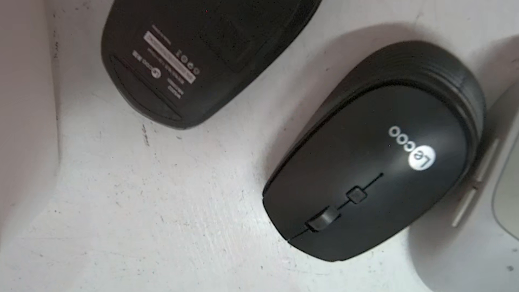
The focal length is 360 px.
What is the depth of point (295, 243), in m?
0.172
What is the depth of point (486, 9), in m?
0.141
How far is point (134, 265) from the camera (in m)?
0.206
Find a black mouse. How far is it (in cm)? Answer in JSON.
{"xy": [386, 146], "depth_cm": 13.6}
